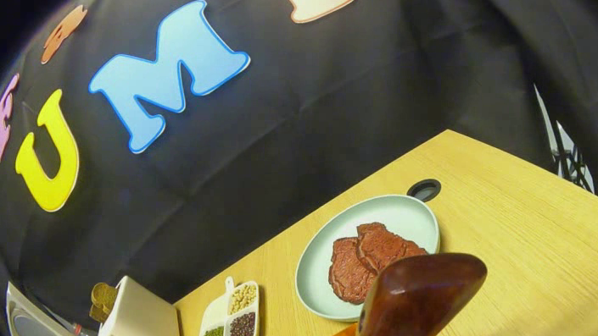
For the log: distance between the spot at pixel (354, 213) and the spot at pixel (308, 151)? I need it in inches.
~10.2 in

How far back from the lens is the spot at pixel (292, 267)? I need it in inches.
Looks like 16.1 in.

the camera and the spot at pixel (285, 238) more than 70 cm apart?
no

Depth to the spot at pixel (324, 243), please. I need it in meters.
Somewhere near 0.384 m.

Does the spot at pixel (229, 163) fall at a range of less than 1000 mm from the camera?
yes

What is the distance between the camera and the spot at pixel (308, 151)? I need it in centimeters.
Maybe 61.1 cm.

